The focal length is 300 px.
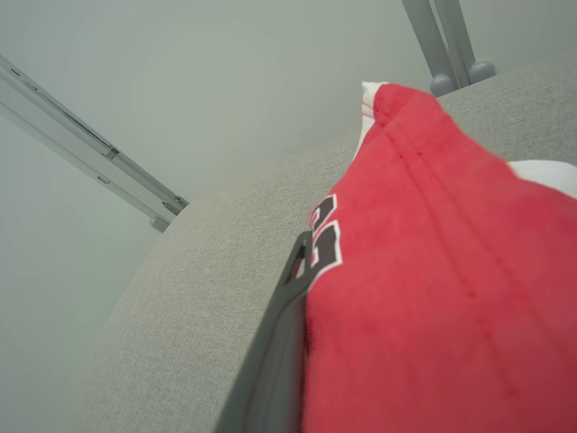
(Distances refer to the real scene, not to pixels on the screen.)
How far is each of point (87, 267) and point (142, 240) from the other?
192 millimetres

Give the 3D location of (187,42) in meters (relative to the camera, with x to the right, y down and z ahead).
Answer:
(-0.228, -0.392, 0.673)

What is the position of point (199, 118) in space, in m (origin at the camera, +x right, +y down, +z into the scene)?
(-0.250, -0.275, 0.845)

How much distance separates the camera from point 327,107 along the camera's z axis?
0.681 meters

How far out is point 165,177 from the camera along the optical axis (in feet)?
3.762

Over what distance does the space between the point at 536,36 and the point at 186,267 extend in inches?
25.35

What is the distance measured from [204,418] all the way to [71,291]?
931 millimetres

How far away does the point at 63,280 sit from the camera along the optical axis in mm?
920

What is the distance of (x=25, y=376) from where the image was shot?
0.825m

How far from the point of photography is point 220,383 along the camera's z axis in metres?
0.234

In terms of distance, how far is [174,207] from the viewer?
1.205 m

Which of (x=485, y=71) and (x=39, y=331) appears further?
(x=39, y=331)

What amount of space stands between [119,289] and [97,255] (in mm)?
135

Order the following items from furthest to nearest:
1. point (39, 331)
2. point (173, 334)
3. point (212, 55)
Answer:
point (39, 331), point (212, 55), point (173, 334)

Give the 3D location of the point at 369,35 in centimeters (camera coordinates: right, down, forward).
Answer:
(15.0, -33.6, 53.4)

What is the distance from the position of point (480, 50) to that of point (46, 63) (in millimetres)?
1110

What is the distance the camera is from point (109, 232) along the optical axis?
1.034 m

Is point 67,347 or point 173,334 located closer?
point 173,334

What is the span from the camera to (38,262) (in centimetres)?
88.2

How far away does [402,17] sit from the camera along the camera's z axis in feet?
1.619

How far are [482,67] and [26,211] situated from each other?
46.93 inches

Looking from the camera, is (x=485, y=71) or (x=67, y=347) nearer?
(x=485, y=71)

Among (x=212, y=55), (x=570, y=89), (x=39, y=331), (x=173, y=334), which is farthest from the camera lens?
(x=39, y=331)
